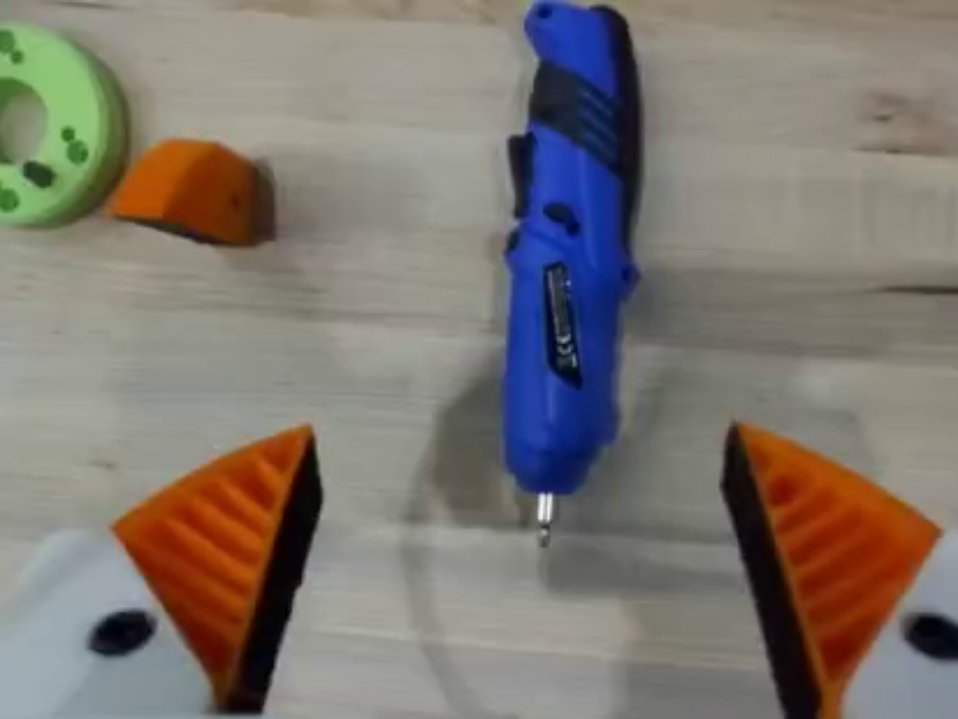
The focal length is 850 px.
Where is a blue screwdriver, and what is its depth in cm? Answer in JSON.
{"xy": [555, 258], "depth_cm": 34.1}
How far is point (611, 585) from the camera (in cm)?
39.0
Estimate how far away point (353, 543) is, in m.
0.396
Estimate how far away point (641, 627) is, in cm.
39.0
